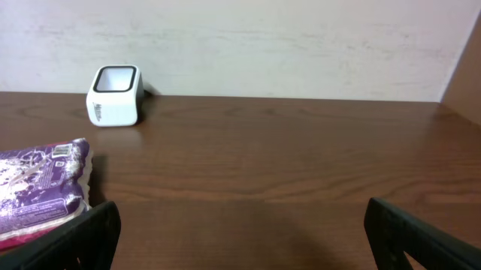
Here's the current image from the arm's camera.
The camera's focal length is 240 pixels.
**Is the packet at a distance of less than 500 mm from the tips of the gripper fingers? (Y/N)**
Y

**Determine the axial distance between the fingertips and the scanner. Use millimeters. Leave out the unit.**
361

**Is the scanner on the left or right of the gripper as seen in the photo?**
left

